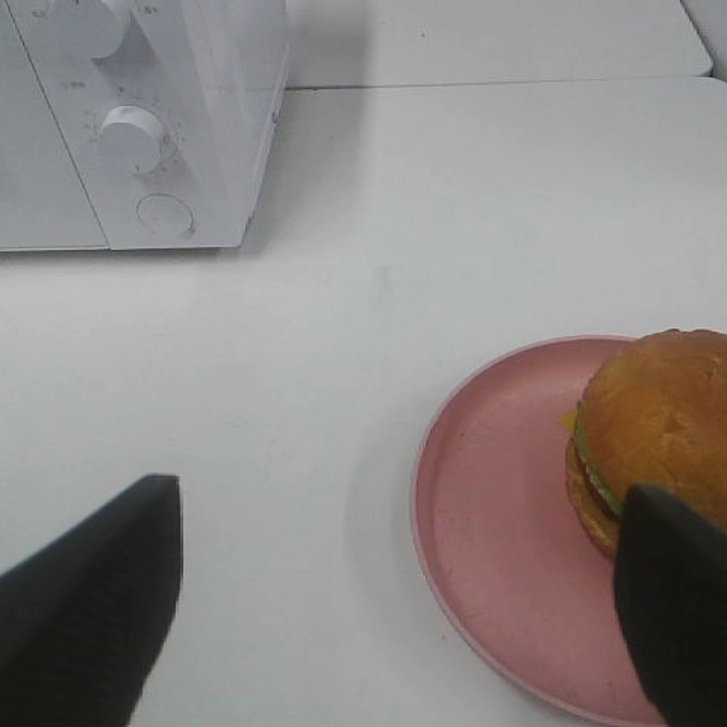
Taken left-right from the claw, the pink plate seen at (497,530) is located 1.9 inches right.
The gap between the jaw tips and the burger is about 8.1 inches.
